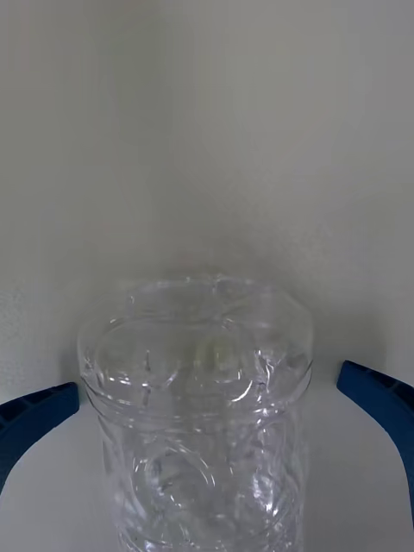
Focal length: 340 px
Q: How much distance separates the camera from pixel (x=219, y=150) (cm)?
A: Around 11.0 centimetres.
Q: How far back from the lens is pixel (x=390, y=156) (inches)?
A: Estimated at 4.4 inches.
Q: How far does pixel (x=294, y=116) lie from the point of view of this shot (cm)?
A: Pixel (x=294, y=116) sits about 11.0 centimetres away.
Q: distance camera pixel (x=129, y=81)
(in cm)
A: Roughly 10.7 centimetres from the viewpoint.
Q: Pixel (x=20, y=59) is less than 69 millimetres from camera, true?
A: No.
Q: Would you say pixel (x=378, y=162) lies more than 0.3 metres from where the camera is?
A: No.
